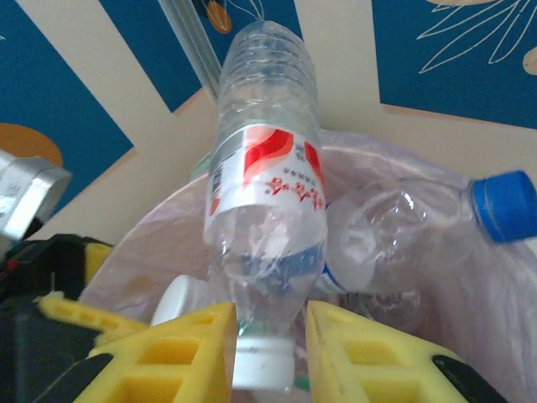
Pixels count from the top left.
the bottle located at column 265, row 230 distance to camera ... 14.3 cm
